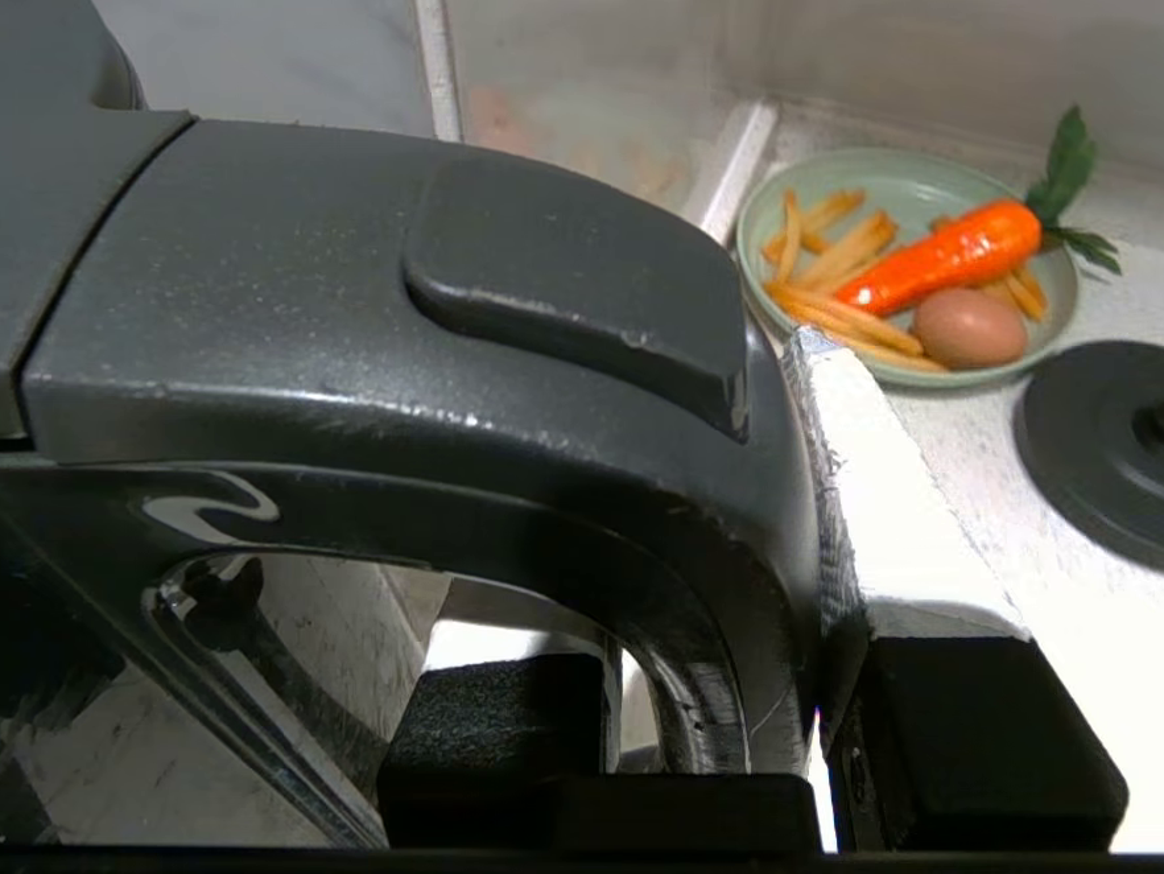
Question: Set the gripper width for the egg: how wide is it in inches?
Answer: 2.2 in

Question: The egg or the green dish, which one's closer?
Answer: The egg

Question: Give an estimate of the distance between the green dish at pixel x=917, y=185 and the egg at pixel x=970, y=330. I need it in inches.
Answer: 5.9 in

